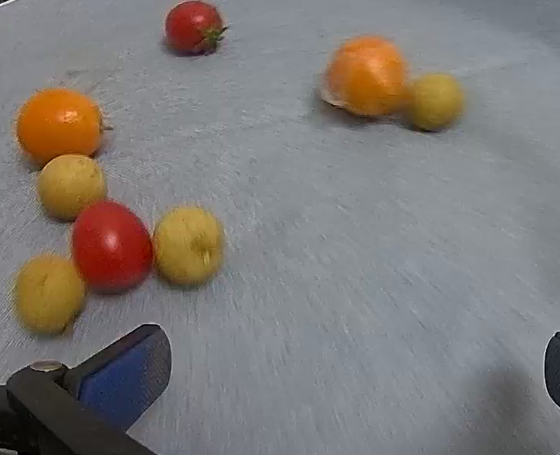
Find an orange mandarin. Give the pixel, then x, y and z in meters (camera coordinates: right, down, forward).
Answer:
[59, 125], at (-0.096, -0.042, 0.234)

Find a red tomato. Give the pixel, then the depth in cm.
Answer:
[192, 27], 29.1 cm

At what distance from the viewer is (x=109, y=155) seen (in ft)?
0.812

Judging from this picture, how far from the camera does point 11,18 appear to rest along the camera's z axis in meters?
0.350

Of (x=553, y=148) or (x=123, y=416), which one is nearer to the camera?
(x=123, y=416)

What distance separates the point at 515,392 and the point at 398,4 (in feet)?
0.805

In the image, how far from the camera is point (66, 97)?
0.782 ft

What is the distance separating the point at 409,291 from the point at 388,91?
101mm

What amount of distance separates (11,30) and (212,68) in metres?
0.160

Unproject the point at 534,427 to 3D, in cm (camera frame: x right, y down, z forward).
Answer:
(7.0, 5.8, 14.6)

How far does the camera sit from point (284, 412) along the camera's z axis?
0.160 m

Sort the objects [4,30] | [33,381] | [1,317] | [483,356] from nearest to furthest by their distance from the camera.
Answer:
[33,381], [483,356], [1,317], [4,30]

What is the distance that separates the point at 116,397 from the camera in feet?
0.357

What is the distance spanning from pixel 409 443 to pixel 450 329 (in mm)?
41

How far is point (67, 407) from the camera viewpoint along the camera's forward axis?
0.081 m

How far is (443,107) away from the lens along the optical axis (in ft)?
0.797

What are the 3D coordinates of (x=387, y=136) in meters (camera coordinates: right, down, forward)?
(0.046, -0.040, 0.246)

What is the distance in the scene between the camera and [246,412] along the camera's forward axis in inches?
6.34

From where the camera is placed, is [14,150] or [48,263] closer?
[48,263]
